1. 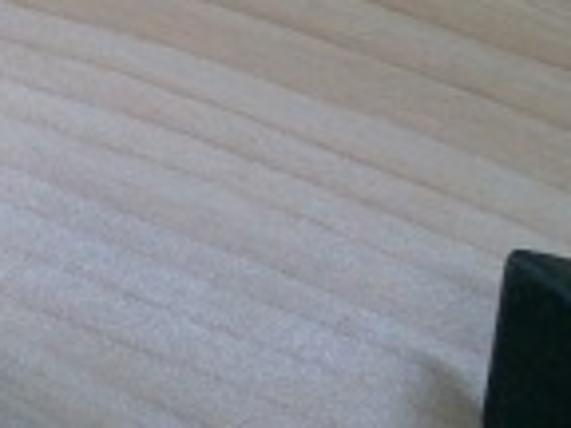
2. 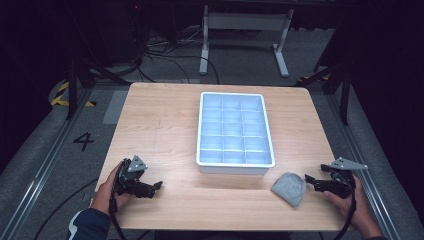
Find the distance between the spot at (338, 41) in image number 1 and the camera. 13.9 centimeters
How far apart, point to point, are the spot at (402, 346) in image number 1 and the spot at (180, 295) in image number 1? 2.9 centimeters
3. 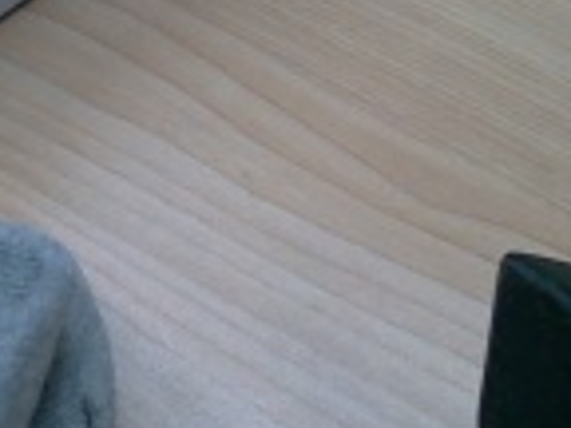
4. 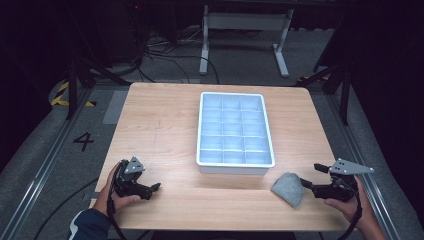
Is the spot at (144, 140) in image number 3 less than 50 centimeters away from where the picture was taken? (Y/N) Y
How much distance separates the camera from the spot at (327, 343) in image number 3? 17.9 centimeters
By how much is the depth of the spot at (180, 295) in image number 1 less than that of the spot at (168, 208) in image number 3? 8.2 centimeters
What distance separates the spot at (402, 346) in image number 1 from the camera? 11.3 centimeters
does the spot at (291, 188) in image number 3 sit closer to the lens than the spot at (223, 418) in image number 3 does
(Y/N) N
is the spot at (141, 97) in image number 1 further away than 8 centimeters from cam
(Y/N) Y
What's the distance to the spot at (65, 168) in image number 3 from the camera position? 19.5 centimeters
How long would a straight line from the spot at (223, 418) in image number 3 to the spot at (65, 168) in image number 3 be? 7.0 centimeters
